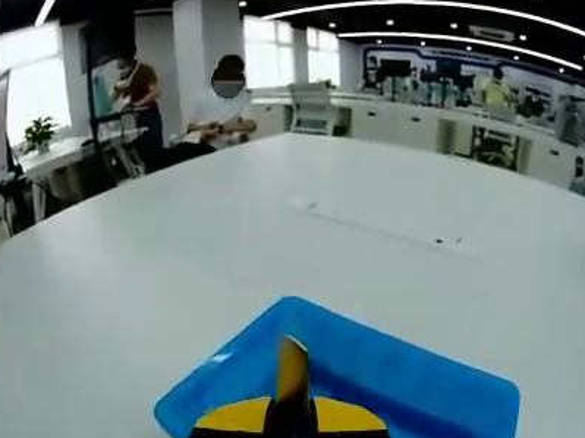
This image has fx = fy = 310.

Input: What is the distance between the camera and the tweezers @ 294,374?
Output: 0.08 m
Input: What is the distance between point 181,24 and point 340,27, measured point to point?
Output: 3.33 m
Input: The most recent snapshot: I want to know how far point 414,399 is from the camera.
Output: 0.16 m
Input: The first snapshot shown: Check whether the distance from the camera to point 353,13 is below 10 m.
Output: yep
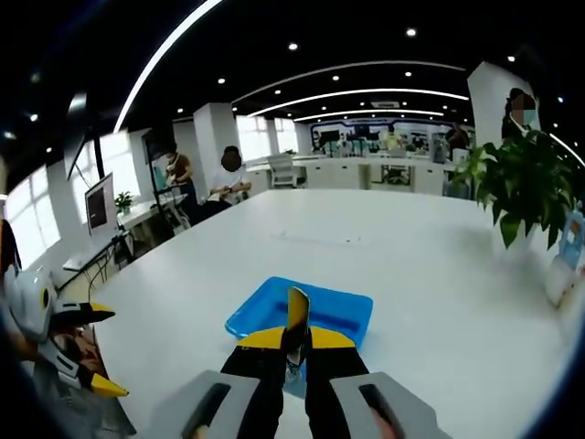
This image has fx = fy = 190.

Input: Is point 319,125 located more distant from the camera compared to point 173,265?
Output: yep
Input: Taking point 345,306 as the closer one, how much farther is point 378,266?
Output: 0.12 m
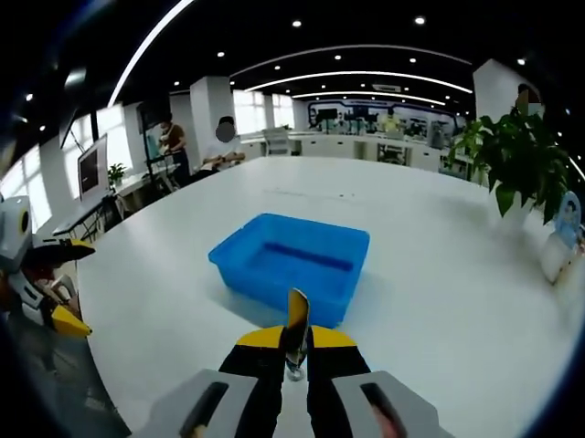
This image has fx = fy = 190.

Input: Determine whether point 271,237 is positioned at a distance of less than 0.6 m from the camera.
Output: yep
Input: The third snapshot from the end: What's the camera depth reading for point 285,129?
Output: 2.99 m
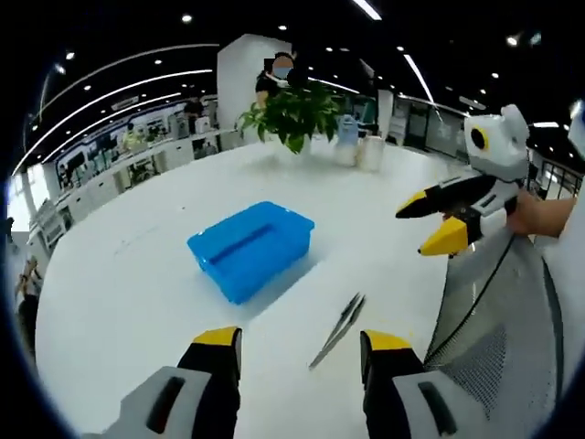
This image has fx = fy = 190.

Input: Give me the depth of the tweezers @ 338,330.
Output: 0.21 m
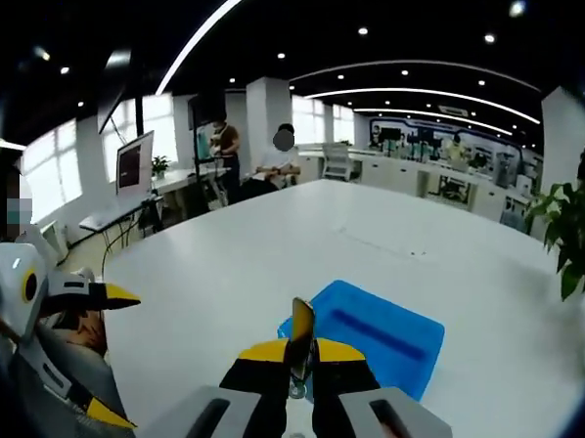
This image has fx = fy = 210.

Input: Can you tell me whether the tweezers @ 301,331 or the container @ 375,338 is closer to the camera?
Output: the tweezers
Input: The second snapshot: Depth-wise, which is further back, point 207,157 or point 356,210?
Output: point 207,157
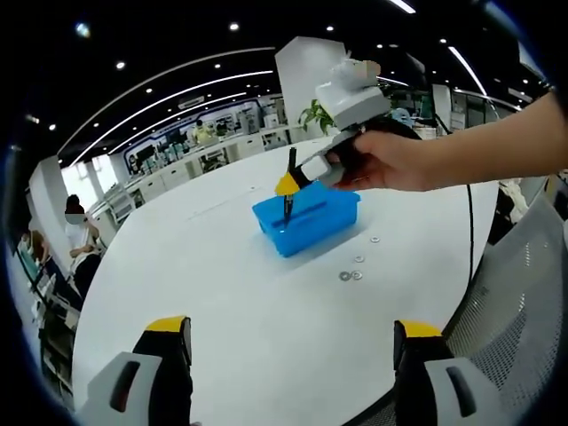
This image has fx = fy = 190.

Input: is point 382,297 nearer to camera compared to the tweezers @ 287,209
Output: yep
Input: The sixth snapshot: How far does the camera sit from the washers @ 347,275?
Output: 0.24 m
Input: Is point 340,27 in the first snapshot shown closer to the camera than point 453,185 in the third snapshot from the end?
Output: nope
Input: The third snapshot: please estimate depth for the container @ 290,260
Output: 0.27 m
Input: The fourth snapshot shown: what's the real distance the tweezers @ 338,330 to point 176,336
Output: 0.21 m
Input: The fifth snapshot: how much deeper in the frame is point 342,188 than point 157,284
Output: 0.63 m
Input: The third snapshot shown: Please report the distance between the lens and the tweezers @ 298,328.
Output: 0.09 m
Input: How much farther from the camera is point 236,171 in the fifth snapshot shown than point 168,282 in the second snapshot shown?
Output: 2.13 m
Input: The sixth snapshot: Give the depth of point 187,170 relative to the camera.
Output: 2.13 m
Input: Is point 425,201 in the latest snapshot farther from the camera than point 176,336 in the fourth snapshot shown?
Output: yep
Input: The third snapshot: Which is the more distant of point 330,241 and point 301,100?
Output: point 301,100
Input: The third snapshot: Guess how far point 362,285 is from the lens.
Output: 0.23 m
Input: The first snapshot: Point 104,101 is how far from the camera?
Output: 1.40 m
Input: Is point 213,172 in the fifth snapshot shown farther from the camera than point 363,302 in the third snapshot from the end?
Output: yep
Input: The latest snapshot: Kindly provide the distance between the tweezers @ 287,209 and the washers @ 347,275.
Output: 0.12 m
